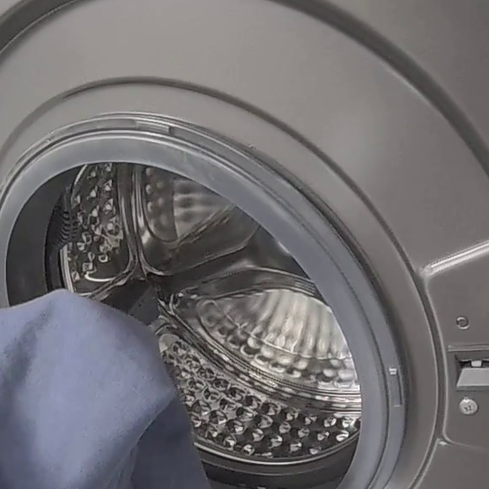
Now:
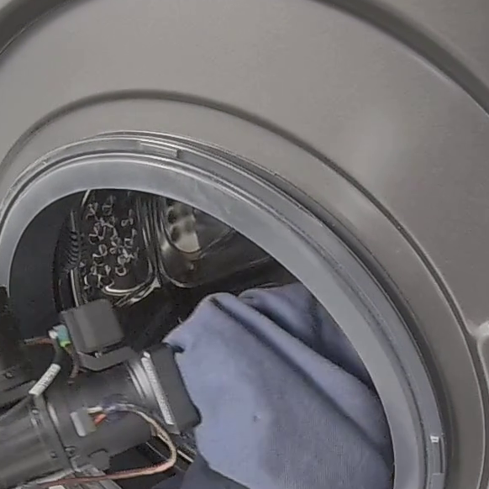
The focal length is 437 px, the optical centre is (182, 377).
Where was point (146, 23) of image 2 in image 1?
[145, 20]
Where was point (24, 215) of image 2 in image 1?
[25, 190]
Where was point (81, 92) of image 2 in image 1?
[83, 79]
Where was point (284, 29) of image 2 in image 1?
[259, 28]
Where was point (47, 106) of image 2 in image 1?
[51, 91]
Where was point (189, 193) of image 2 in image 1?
[178, 164]
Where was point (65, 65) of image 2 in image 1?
[70, 55]
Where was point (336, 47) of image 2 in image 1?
[301, 42]
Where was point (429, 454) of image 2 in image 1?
[390, 387]
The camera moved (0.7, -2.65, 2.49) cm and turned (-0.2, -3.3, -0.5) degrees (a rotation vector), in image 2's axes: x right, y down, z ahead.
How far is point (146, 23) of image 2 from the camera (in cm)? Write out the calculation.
In image 1: (145, 20)
Lens distortion: too large to triangulate
Depth by eye ≈ 13.1 cm
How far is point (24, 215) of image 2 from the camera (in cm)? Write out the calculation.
In image 1: (25, 190)
Lens distortion: too large to triangulate
Depth by eye ≈ 23.3 cm
